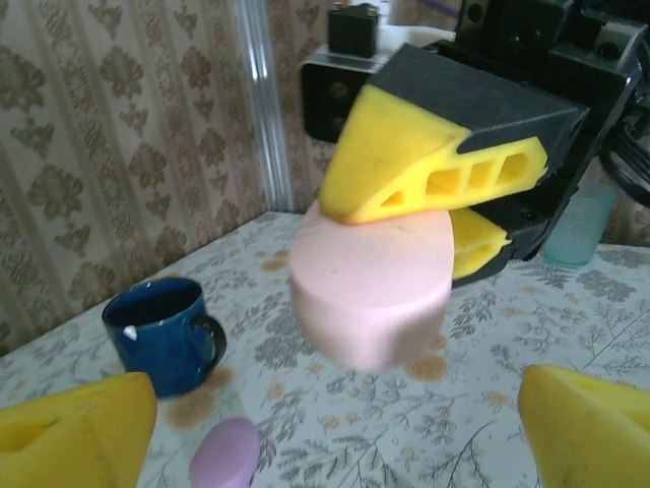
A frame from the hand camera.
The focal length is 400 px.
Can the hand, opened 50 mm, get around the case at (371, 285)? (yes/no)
Yes.

